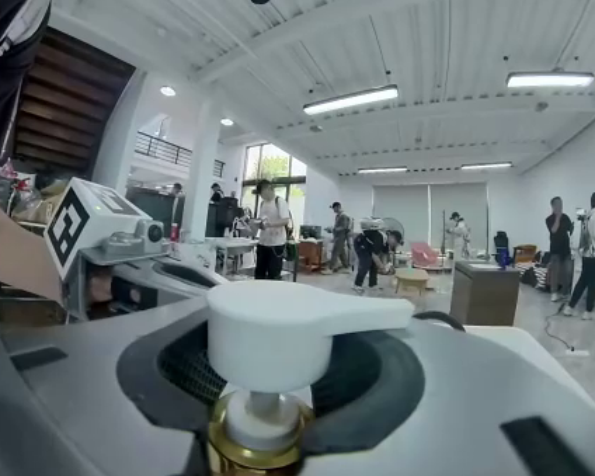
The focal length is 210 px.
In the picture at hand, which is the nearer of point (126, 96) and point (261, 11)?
point (261, 11)

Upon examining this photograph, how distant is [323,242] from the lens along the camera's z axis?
16.757 ft

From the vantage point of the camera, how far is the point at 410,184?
16.312 feet

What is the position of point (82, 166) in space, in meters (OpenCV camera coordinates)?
(-3.462, -0.974, 2.263)

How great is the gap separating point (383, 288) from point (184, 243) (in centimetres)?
342.4

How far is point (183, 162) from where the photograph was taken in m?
7.464

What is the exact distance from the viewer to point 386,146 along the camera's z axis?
4.084 metres

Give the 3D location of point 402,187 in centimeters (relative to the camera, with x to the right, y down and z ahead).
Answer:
(267.8, -119.2, 505.1)

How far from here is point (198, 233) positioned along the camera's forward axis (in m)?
2.418

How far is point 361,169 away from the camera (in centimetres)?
471.8

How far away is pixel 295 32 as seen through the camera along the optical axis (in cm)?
126.8

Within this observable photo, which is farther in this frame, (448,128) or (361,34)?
(448,128)

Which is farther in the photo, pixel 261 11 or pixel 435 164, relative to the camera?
pixel 435 164

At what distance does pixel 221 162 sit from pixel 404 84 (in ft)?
16.624

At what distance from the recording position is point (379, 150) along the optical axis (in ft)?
14.310

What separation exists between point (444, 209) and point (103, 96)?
277.21 inches

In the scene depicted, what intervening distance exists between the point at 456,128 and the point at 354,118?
1.929 meters
